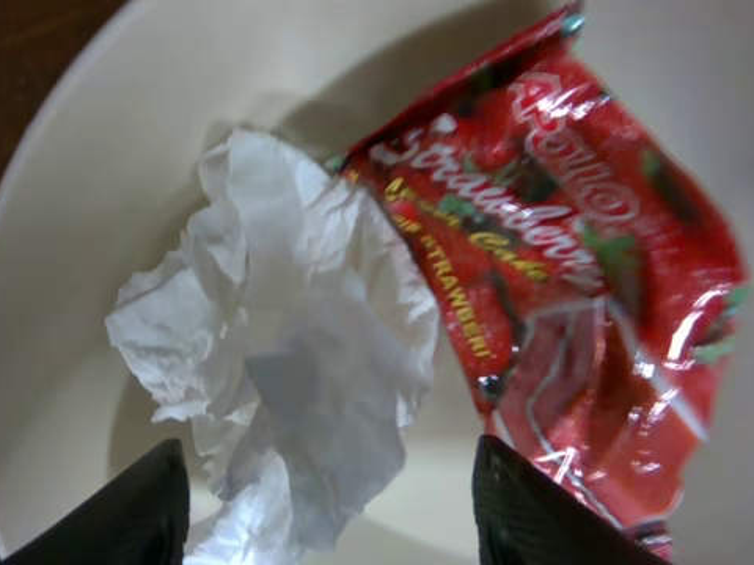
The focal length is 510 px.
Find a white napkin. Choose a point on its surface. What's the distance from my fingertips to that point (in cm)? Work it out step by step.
Where the fingertips would meet: pixel (330, 464), depth ≈ 9.5 cm
White napkin: pixel (275, 328), depth ≈ 10.3 cm
Ahead = object depth − fingertip depth = 10.3 − 9.5 = 0.8 cm
Right of the fingertips ≈ -1.1 cm
Down from the fingertips ≈ -2.5 cm
Straight-line distance = √(ahead² + right² + down²) = √(0.8² + (-1.1)² + (-2.5)²) = 2.8 cm
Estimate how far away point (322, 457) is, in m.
0.097
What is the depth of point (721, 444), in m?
0.125
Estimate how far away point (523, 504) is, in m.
0.070
